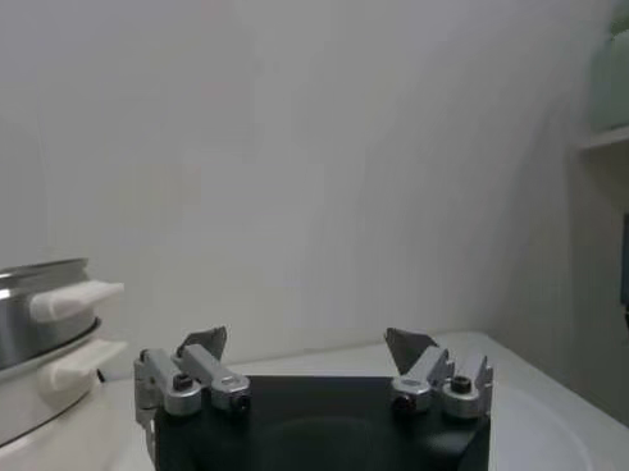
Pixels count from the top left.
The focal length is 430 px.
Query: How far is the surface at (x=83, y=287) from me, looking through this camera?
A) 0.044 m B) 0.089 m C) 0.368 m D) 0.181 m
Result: C
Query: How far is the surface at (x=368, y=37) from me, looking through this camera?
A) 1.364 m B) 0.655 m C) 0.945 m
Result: B
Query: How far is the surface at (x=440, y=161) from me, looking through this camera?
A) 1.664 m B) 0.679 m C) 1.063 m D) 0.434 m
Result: B
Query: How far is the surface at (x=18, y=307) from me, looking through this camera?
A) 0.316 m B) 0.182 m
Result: A
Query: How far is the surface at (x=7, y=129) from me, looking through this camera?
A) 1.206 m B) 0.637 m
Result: B
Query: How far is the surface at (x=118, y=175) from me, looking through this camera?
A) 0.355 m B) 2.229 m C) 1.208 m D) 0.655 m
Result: D
